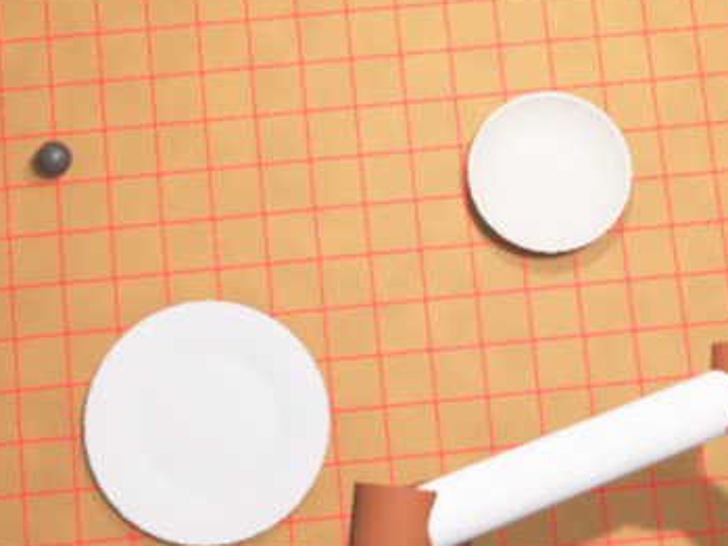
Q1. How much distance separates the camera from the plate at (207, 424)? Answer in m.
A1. 1.49 metres

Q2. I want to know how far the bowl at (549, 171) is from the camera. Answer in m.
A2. 1.53 metres

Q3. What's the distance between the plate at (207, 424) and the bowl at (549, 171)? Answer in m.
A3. 0.48 metres

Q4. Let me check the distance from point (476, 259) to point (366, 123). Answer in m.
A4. 0.20 metres

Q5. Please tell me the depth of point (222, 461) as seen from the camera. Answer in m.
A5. 1.49 metres

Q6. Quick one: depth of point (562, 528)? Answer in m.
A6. 1.48 metres

